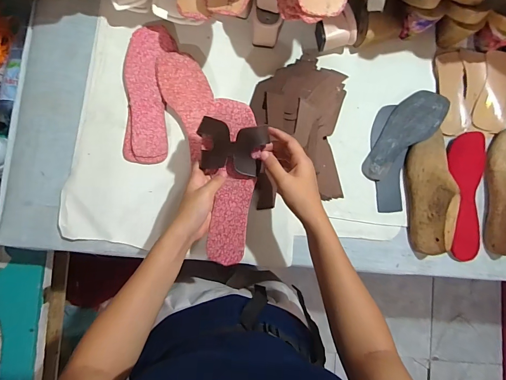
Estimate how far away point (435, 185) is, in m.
0.540
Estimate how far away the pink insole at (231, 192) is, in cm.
47.5
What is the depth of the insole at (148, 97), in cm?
57.7
